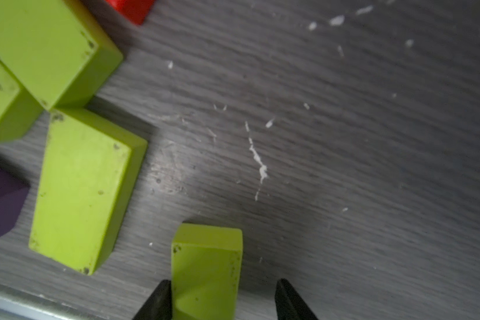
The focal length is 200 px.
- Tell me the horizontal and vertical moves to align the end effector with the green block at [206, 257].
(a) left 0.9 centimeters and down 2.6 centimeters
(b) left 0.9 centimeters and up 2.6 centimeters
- b
